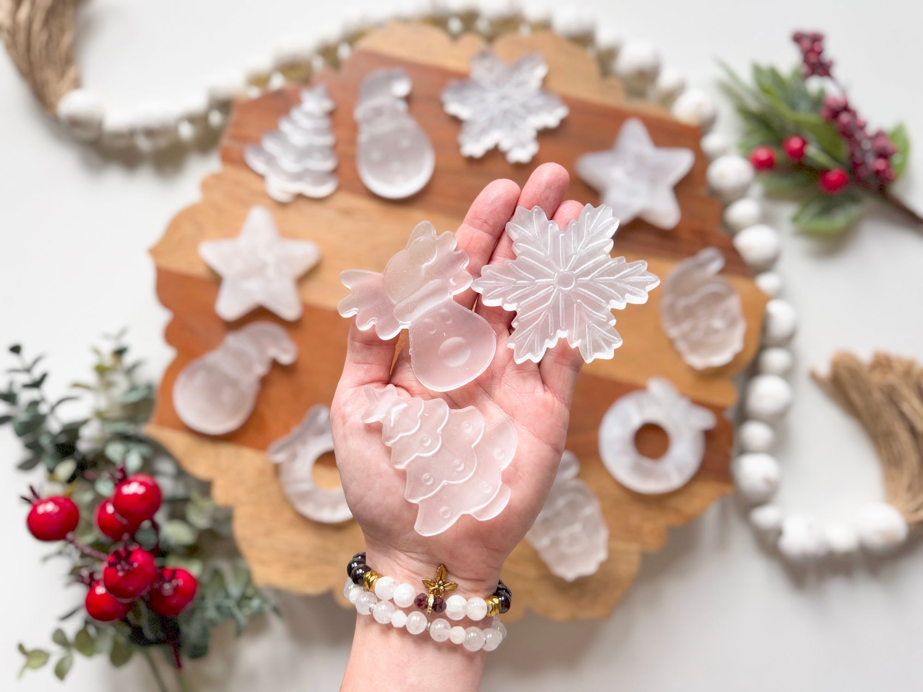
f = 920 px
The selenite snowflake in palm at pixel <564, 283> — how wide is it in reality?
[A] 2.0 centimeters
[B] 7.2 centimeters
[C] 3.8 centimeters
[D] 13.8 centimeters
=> B
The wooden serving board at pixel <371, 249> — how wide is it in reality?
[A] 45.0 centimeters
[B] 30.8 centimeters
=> B
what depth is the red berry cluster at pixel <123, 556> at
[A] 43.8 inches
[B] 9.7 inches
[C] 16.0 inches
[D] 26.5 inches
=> C
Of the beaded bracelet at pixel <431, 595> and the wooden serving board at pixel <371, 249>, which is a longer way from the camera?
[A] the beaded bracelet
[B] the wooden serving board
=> B
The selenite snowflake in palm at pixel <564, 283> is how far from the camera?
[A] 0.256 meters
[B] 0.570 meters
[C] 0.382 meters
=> C
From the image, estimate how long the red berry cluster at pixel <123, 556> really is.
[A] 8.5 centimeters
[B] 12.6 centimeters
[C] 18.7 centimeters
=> A
